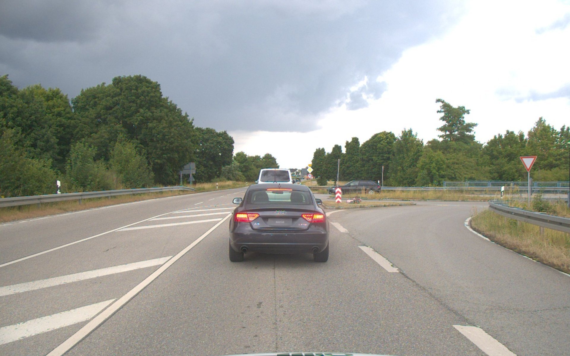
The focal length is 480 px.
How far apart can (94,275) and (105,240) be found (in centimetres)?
440

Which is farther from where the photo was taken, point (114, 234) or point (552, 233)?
point (114, 234)

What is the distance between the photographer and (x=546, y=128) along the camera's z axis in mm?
63005

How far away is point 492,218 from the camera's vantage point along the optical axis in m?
17.3

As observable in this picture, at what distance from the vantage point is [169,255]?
948cm

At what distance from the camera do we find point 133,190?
3137cm

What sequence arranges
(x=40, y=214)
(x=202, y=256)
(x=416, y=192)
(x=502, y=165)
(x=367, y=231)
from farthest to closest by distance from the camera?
(x=502, y=165) > (x=416, y=192) > (x=40, y=214) > (x=367, y=231) > (x=202, y=256)

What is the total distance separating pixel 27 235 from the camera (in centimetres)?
1257

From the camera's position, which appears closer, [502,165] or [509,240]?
[509,240]

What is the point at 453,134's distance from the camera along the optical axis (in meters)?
54.1

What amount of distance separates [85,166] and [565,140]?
57.3 metres

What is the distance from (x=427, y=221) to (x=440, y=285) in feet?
36.0

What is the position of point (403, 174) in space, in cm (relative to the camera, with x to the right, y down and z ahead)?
(1608, -9, 6775)

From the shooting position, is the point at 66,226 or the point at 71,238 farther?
the point at 66,226

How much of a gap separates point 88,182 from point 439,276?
84.5 feet

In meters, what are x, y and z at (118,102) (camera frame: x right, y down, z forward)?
(-18.14, -7.34, 50.85)

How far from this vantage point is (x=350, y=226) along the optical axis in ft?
50.7

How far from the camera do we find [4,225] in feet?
49.6

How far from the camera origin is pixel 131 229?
14.2m

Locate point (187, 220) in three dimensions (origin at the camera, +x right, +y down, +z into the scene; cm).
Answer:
(-366, 156, 1723)

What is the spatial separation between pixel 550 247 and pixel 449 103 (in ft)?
156

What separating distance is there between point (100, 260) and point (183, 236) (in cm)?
370

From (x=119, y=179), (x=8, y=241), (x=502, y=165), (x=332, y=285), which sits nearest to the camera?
(x=332, y=285)
